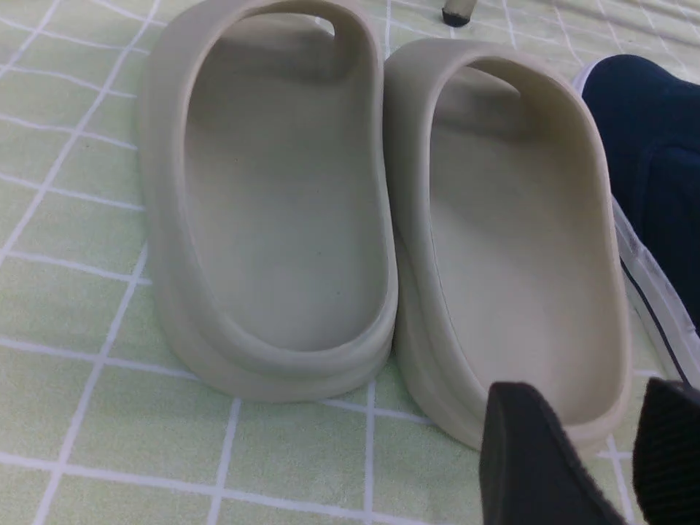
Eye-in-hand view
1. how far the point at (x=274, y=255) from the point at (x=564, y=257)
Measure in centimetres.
roughly 13.2 cm
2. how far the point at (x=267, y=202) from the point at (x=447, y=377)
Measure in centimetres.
roughly 11.6 cm
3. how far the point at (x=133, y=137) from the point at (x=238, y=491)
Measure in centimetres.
roughly 20.1 cm
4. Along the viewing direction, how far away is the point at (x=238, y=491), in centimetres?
roughly 22.1 cm
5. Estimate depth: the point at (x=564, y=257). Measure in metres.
roughly 0.302 m
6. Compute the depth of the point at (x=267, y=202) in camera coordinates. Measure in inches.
roughly 11.8 in
